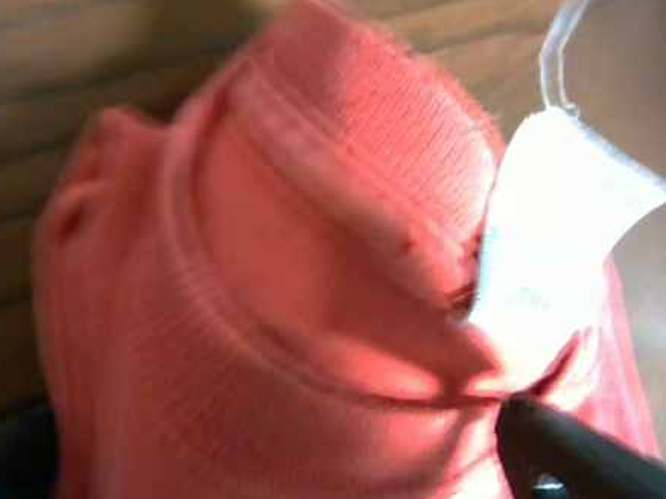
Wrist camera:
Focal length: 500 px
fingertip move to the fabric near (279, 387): Right: 0.1 centimetres, then up: 1.4 centimetres, then back: 0.7 centimetres.
